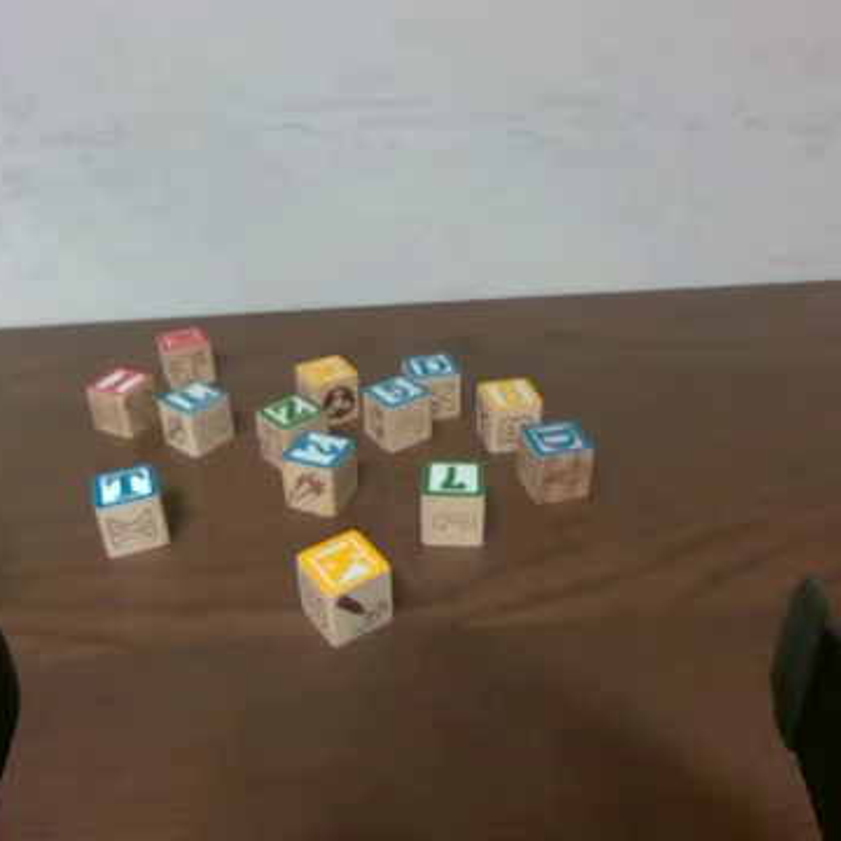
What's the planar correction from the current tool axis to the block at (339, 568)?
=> Go 0.8 inches to the left and 4.5 inches down.
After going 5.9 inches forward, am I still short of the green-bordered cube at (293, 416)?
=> Yes
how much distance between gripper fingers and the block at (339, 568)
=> 8.6 inches in a straight line.
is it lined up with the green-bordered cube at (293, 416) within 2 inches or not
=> No
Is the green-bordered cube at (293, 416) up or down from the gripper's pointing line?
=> Go down.
